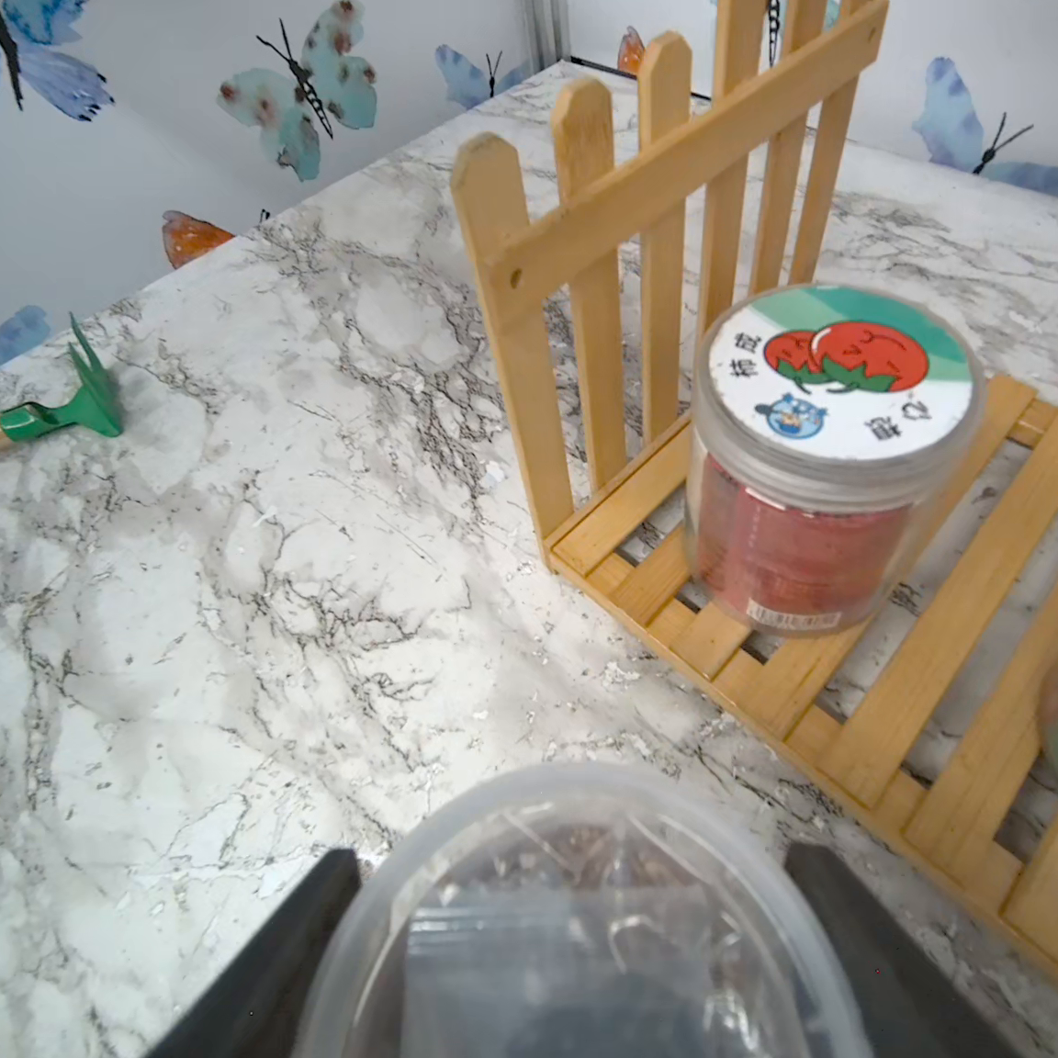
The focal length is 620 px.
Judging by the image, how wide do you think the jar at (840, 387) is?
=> ~7.2 centimeters.
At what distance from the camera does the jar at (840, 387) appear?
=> ~18.3 centimeters.
